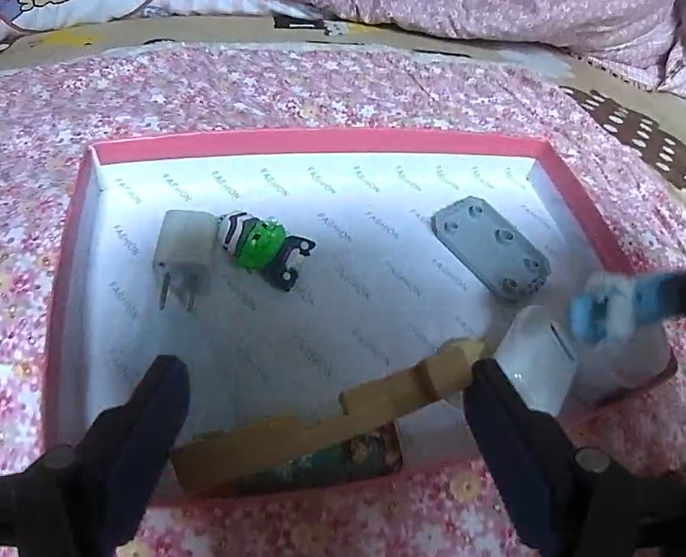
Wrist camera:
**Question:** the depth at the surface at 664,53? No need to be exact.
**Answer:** 68 centimetres

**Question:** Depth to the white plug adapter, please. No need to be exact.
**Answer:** 19 centimetres

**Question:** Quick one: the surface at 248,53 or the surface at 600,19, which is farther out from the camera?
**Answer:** The surface at 600,19

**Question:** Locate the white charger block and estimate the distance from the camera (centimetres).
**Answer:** 538,357, 19 centimetres

